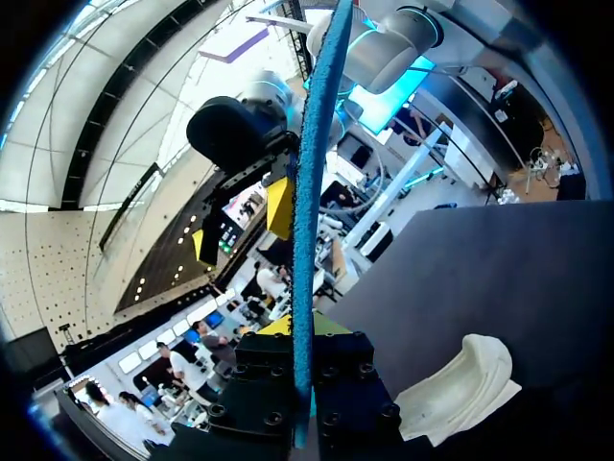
Prompt: what is distance of the point at (451, 157) to the camera
Options: 2.84 m | 1.50 m
Response: 1.50 m

Prompt: How far off is the point at (356, 254) from whoever took this picture?
Options: 2.83 m | 1.75 m
Response: 2.83 m

Prompt: Let me know the depth of the point at (357, 258).
Options: 4.30 m | 2.86 m
Response: 2.86 m

Prompt: How much farther away does the point at (171, 310) sit than the point at (389, 118)?
Options: 10.64 m | 4.51 m | 16.34 m | 6.92 m
Response: 4.51 m

Prompt: What's the distance from my viewpoint to the point at (177, 296)?
Options: 6.05 m | 3.98 m
Response: 6.05 m

Prompt: What's the camera depth reading for the point at (153, 284)?
Options: 13.89 m | 5.84 m | 21.44 m | 9.00 m
Response: 5.84 m

